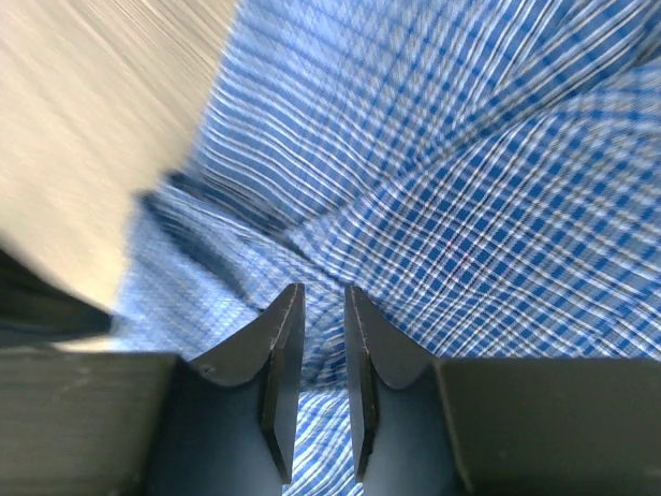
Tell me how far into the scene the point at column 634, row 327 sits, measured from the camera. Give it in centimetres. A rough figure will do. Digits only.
13
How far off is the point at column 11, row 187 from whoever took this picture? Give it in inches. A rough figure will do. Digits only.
13
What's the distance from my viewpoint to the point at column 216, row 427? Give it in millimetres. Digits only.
52
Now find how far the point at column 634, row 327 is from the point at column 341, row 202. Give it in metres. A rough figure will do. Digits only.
0.12
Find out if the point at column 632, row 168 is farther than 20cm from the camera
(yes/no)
no
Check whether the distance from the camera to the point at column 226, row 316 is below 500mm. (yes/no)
yes
